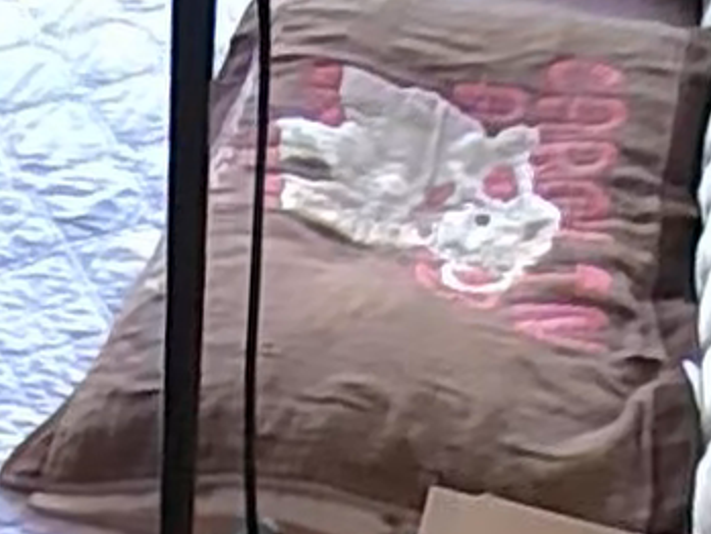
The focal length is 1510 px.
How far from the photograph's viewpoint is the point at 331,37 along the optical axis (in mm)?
1387

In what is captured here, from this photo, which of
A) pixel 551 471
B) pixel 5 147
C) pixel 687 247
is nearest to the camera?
pixel 551 471

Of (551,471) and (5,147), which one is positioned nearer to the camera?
(551,471)

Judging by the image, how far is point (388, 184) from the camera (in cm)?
125.6

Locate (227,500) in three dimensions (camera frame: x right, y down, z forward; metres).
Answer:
(-0.083, 0.149, 0.977)

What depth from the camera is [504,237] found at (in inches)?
47.49

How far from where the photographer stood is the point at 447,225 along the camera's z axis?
48.20 inches

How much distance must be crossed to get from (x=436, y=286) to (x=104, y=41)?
1.609 ft

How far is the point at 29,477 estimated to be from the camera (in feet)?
3.379

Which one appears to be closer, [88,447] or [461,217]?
[88,447]

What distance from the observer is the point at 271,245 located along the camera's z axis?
114.1 centimetres

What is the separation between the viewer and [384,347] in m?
1.026

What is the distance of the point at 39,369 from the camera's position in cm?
111.6

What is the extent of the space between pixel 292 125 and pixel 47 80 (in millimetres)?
266

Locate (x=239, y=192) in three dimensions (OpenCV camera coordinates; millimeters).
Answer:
(-96, -61, 1240)

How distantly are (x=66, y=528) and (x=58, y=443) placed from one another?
6.4 cm

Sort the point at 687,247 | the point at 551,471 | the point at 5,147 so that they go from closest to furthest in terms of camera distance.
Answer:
the point at 551,471, the point at 687,247, the point at 5,147

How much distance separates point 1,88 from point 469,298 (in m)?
0.518

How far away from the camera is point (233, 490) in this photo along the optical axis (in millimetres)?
973

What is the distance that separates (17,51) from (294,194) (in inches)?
13.98

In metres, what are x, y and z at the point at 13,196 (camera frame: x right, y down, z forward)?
(-0.289, -0.059, 1.268)

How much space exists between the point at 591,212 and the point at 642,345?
0.470 ft

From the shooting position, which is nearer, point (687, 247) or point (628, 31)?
point (687, 247)
